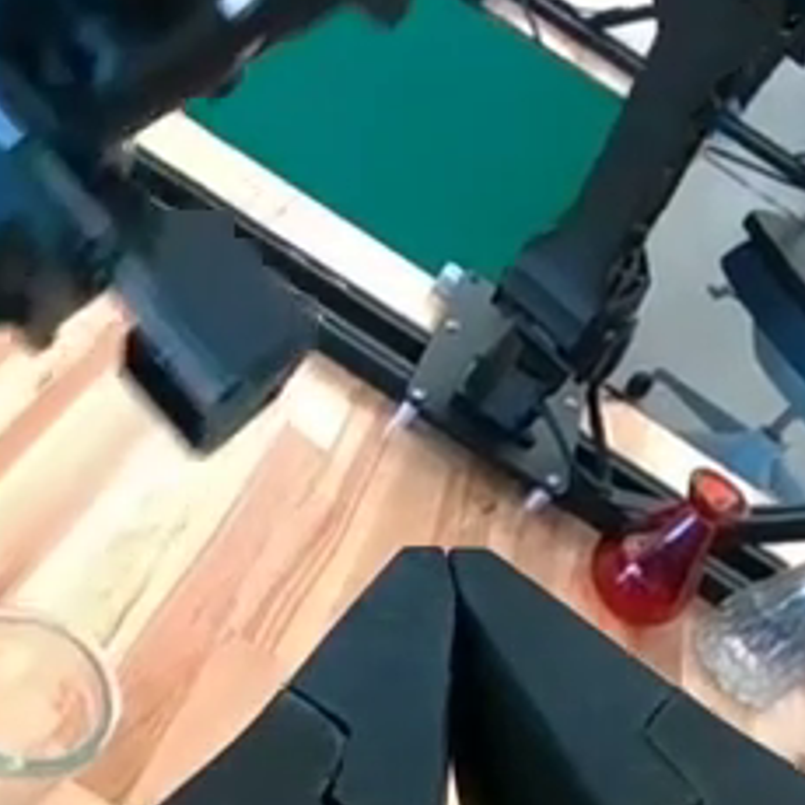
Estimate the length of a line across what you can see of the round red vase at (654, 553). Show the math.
Actual span ≈ 10.9 cm
Edge pixels: (616, 614), (708, 470)
Apparent span = sqrt((708 - 616)^2 + (614 - 470)^2) = 171 px
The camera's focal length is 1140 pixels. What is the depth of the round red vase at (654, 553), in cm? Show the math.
Depth = focal length * actual span / apparent span = 1140 * 10.9 / 171 = 72.7 cm
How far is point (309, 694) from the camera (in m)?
0.07
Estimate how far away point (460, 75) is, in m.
1.67
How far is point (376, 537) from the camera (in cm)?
66.8
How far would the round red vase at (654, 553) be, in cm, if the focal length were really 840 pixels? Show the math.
Depth = focal length * actual span / apparent span = 840 * 10.9 / 171 = 53.5 cm
